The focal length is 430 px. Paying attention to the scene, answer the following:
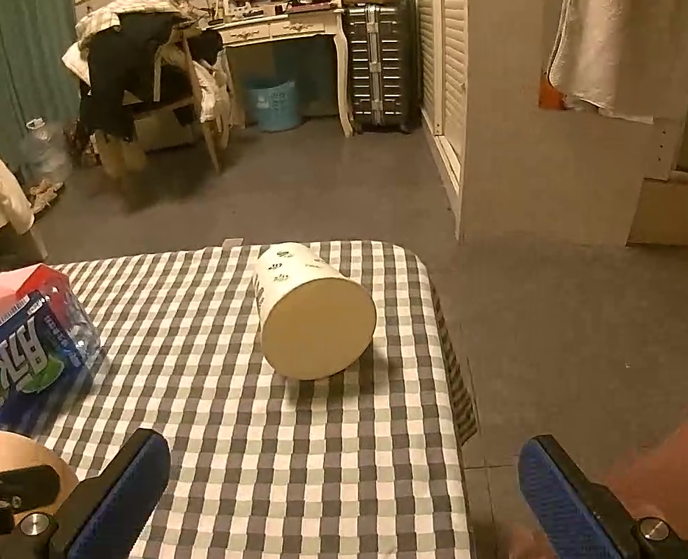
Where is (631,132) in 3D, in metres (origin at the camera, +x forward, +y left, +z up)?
(1.044, -0.866, 0.464)

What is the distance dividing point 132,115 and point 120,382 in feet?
5.63

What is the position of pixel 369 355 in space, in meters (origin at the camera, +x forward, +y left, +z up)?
(0.288, -0.017, -0.051)

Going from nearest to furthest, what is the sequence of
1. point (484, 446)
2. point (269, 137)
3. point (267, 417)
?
point (267, 417) < point (484, 446) < point (269, 137)

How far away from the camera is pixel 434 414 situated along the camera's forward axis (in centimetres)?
24.6

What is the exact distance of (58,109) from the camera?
2.70 metres

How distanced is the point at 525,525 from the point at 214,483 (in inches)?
26.37

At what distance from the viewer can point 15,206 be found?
1301mm

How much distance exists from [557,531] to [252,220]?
1.60 m

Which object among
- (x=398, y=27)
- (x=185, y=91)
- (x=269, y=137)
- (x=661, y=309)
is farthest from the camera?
(x=269, y=137)

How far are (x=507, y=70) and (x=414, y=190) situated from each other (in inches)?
29.88

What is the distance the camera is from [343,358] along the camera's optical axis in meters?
0.28

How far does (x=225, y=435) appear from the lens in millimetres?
244

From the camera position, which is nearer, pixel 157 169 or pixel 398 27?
pixel 398 27

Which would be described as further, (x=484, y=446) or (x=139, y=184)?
(x=139, y=184)

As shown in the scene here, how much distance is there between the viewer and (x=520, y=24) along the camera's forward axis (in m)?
0.91

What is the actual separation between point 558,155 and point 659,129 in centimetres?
39.6

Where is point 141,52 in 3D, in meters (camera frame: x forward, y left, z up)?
(1.309, 0.744, 0.853)

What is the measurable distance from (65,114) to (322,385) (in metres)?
3.58

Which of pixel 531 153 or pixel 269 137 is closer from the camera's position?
pixel 531 153

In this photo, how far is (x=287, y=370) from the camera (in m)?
0.26

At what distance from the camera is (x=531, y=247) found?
52.10 inches

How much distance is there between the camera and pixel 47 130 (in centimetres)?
219.8
